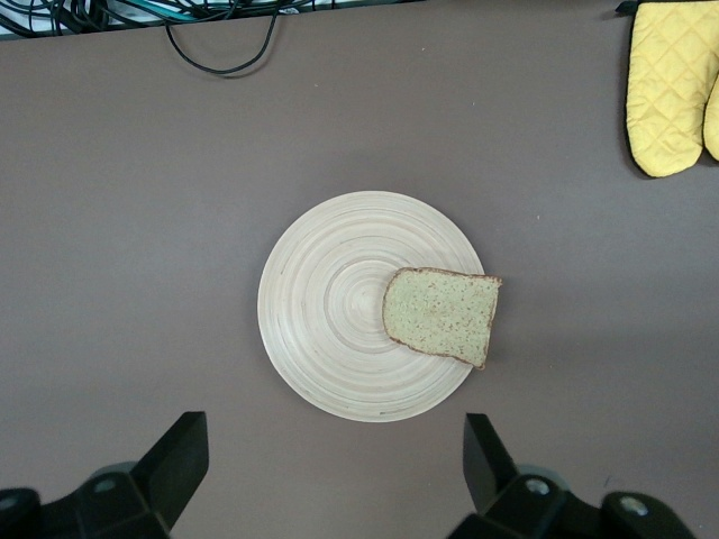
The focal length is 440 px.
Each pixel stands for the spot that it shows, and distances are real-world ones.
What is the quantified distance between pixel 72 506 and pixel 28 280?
2.173 ft

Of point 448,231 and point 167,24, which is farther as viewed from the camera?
point 167,24

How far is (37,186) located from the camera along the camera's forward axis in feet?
2.020

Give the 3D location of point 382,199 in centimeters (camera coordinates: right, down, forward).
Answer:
(2.5, -9.7, 56.5)

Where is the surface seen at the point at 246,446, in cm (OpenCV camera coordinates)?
(-16.5, 24.4, 61.5)

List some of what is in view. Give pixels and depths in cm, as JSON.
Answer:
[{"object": "toast", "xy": [440, 316], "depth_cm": 55.5}]

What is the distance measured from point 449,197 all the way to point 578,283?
21.2 cm

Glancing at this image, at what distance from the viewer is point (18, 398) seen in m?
0.622

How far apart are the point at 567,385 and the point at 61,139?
79.2 centimetres

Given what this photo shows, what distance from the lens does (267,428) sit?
61.5 cm

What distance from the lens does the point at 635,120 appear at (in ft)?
1.882

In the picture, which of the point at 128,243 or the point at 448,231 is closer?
the point at 448,231

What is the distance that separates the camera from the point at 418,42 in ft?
1.957

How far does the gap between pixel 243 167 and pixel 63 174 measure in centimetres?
25.9

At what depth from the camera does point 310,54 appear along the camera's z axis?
0.601m

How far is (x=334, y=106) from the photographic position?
23.72 inches

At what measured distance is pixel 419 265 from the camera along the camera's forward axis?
58.5 cm
